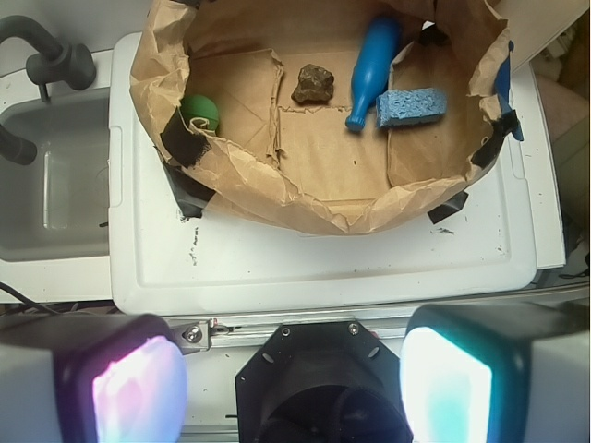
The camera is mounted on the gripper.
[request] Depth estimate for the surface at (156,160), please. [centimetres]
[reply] 29.9 centimeters
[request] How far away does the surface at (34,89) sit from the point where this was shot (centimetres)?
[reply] 33.0 centimeters
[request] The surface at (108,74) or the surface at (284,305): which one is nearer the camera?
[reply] the surface at (284,305)
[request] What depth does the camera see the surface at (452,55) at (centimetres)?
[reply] 27.2 centimeters
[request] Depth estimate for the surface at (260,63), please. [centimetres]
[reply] 30.0 centimeters
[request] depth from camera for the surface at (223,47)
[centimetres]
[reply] 30.1 centimeters
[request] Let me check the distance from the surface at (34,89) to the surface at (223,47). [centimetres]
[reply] 23.5 centimeters
